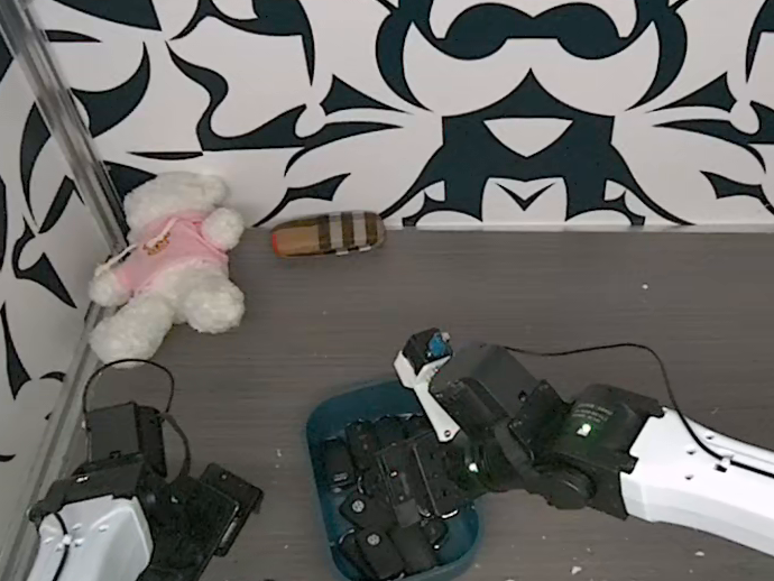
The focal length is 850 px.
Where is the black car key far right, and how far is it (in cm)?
(394, 486), 69.5 cm
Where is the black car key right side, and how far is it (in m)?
(444, 496), 0.697 m
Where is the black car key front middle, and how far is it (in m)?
(340, 464), 0.962 m
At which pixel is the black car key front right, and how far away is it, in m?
(417, 544), 0.901 m
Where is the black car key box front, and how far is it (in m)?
(365, 554), 0.891 m
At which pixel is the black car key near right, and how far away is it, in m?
(372, 520), 0.926 m
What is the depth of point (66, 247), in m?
1.108
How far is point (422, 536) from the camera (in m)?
0.912
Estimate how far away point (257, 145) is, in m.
1.133
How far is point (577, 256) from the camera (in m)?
1.241
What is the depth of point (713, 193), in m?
1.220
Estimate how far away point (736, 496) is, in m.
0.527
